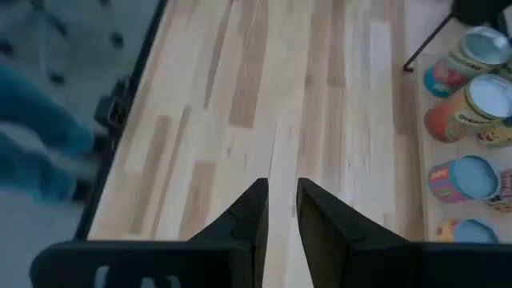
- How far is the small can at (477, 107) beyond where the jaws currently end, along the gripper axis?
1: 248 mm
2: 398 mm
- 1
- What lateral offset do the fingertips have to make up to be aligned with the small can at (477, 107)?
1: right 280 mm
2: left 280 mm
- 1
